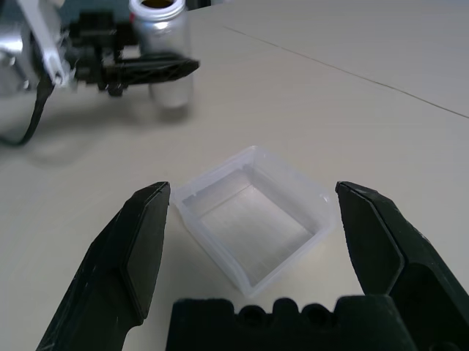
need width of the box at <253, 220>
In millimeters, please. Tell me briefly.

The true width of the box at <253, 220> is 123mm.

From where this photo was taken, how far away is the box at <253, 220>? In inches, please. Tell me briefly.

From the viewpoint of this photo, the box at <253, 220> is 11.1in away.

